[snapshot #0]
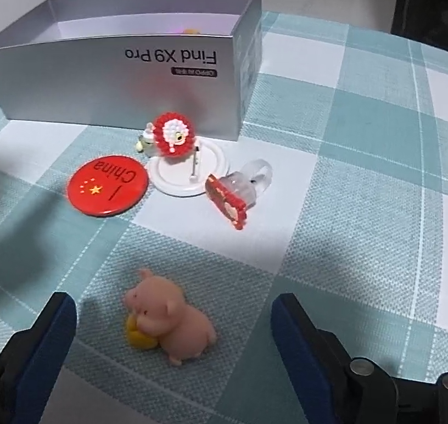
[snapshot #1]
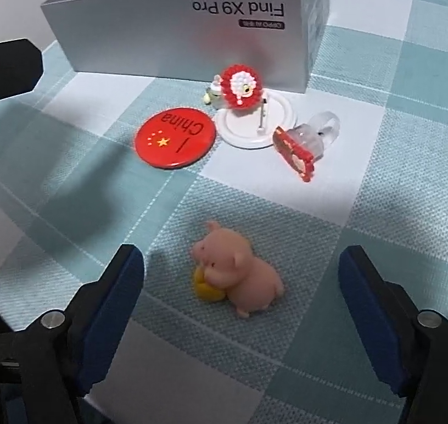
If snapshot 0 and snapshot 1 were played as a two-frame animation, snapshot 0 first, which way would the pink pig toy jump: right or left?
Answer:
Right.
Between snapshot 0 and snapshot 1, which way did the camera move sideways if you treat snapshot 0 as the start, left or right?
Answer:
Left.
